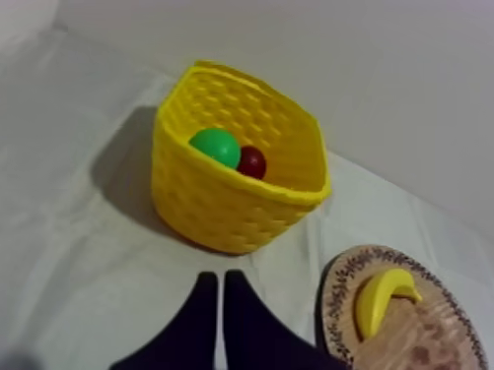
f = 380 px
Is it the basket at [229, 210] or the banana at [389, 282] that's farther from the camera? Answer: the banana
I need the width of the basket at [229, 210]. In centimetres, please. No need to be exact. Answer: 18 centimetres
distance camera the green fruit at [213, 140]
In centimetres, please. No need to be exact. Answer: 41 centimetres
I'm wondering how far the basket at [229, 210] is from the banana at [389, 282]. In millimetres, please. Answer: 245 millimetres
